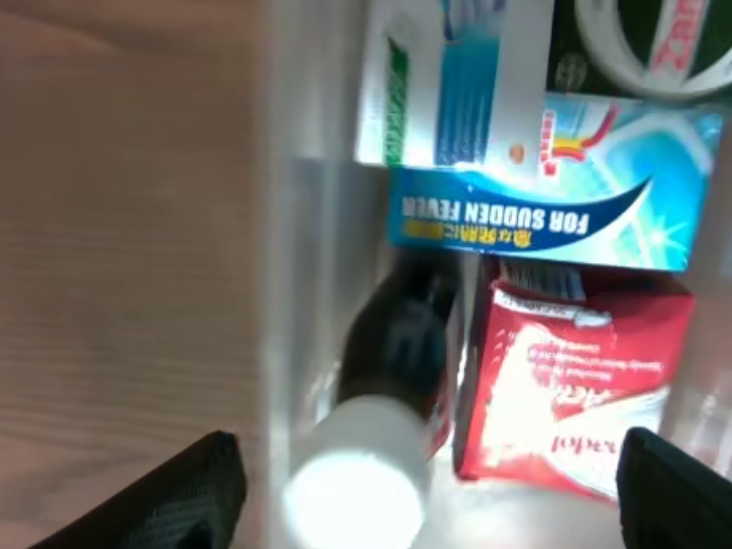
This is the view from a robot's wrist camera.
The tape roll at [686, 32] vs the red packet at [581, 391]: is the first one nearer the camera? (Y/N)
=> Y
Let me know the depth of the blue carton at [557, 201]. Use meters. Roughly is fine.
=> 0.15 meters
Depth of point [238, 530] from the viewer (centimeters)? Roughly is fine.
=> 27 centimeters
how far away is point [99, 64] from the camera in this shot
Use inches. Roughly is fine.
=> 8 inches
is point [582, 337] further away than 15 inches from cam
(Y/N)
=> N
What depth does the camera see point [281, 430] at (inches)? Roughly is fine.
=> 10 inches
